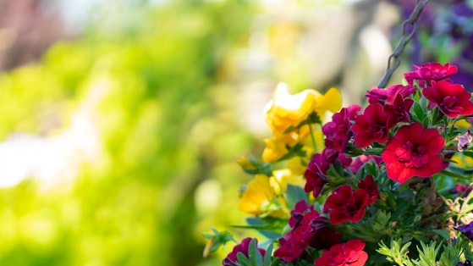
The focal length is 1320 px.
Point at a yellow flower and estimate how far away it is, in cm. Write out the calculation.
Position in the image: (298, 108)
Opposite edges: (265, 118), (340, 95)
Size in pixels = √((340 - 265)² + (118 - 95)²) = 78 px
True size ≈ 5.7 cm
Depth = focal length · true size / size in pixels = 1320 · 5.7 / 78 = 96.5 cm
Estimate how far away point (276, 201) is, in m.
1.021
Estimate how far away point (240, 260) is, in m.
0.878
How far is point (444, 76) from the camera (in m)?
0.851
